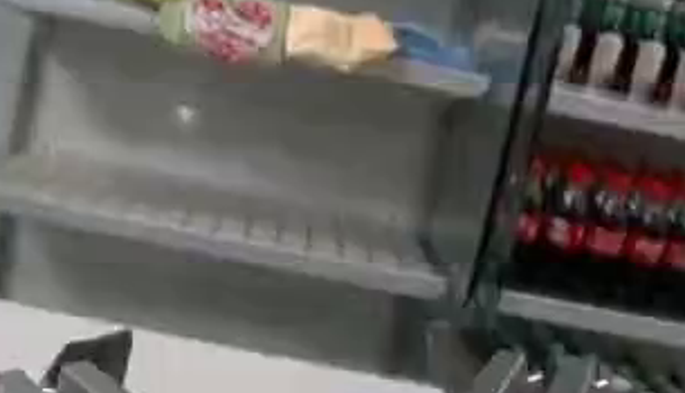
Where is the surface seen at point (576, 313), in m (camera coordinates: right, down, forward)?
(0.398, 0.201, 1.329)

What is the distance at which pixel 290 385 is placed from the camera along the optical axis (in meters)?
0.646

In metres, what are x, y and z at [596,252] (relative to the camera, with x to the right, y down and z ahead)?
(0.439, 0.098, 1.352)

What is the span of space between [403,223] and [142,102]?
635 mm

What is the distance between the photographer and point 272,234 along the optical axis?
1404mm

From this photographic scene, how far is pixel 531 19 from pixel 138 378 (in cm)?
84.4

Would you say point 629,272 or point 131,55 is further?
point 131,55

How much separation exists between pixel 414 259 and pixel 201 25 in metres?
0.590

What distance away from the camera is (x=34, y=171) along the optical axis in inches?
57.30

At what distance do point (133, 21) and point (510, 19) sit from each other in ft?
2.077

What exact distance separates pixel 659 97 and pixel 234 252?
79.3 cm

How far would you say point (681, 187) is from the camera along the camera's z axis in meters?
1.459

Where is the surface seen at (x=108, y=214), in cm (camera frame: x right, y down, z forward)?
(-41.6, 3.2, 128.7)

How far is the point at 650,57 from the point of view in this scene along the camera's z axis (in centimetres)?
132.0

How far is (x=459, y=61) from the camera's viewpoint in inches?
51.55

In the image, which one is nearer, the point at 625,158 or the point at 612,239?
the point at 612,239

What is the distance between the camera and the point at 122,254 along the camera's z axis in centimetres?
163.7

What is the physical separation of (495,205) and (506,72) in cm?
21.7

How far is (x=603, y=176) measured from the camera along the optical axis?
54.85 inches

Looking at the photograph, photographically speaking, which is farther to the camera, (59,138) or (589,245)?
(59,138)

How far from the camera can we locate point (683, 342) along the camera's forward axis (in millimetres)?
1365
